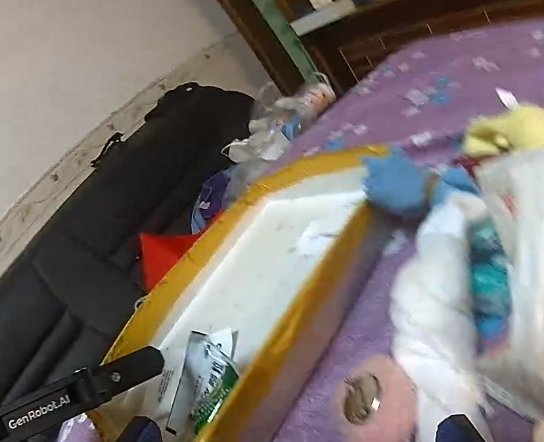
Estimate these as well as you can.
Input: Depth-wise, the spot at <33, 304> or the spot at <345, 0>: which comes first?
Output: the spot at <33, 304>
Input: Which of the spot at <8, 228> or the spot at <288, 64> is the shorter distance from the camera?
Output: the spot at <8, 228>
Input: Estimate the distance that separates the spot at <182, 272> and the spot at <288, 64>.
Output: approximately 1557 millimetres
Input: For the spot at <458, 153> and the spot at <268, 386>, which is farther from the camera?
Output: the spot at <458, 153>
